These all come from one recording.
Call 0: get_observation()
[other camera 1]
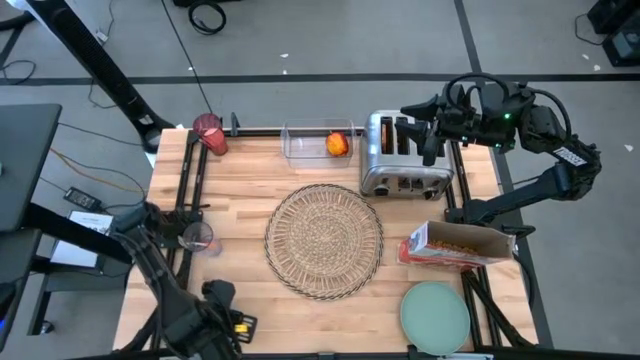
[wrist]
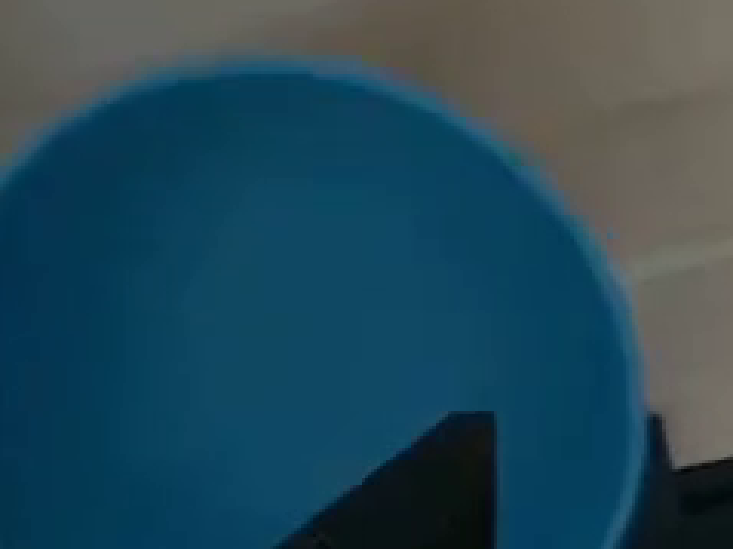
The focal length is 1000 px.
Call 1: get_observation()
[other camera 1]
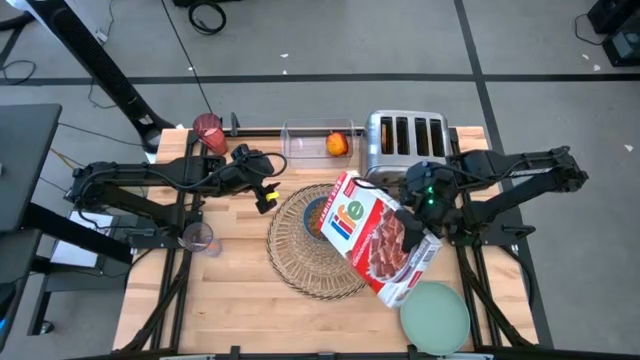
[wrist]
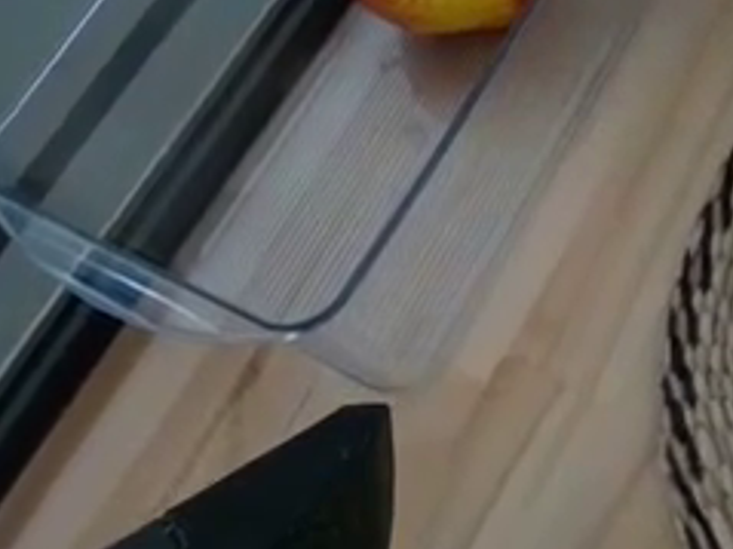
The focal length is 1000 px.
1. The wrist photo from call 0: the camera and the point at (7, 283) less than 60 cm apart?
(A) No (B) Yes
B
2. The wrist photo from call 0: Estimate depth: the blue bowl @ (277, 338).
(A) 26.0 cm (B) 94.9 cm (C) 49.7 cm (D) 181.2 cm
A
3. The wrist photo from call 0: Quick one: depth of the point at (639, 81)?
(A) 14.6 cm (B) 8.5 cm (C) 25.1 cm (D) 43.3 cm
C
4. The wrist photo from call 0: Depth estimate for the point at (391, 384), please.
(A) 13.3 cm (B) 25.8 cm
B
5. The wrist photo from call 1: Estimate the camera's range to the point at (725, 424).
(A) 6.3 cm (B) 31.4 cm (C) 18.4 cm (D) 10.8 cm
B
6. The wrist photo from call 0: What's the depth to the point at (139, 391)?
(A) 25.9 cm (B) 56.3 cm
A
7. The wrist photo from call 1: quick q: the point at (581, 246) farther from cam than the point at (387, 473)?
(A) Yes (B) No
A
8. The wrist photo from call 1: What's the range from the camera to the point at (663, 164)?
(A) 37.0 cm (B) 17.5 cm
A
